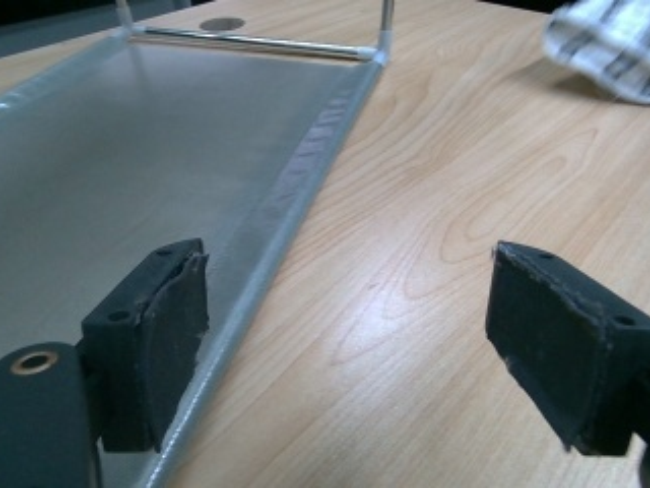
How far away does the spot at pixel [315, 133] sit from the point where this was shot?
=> 30.0 cm
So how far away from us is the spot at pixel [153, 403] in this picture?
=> 7.1 cm
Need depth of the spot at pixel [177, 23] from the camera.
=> 48.5 cm
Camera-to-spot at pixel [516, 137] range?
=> 29.3 cm
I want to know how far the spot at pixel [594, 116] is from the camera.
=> 31.3 cm
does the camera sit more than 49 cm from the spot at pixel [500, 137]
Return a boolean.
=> false
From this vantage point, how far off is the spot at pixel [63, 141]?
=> 29.6 cm
